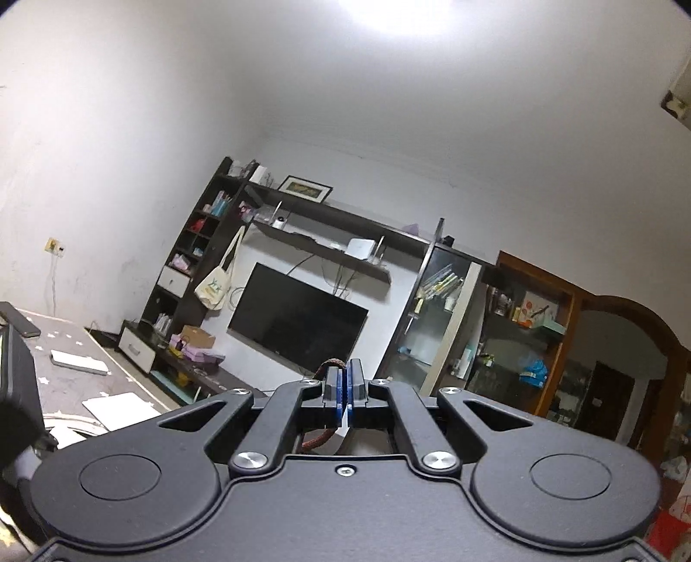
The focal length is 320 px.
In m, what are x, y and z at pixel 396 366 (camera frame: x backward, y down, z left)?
(-2.055, 0.509, -0.322)

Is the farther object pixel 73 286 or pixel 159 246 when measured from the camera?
pixel 159 246

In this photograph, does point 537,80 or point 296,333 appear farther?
point 296,333

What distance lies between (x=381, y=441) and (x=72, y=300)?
2477 millimetres

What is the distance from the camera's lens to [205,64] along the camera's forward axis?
6.186ft

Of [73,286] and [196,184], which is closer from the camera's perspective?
[73,286]

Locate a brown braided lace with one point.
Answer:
(319, 440)

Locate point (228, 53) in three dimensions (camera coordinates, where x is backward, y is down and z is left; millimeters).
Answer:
(-2006, -1933, 972)

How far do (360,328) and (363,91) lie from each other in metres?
1.820

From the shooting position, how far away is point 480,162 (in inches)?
91.18

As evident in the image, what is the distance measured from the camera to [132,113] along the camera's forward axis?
1591 millimetres

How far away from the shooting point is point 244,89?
2.397 metres

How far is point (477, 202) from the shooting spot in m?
2.447

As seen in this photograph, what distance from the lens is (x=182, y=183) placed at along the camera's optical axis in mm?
2340

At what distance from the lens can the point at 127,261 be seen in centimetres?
211.7

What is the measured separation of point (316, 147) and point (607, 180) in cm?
249.2

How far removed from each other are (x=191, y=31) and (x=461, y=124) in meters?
2.132

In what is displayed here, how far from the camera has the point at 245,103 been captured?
2515 mm
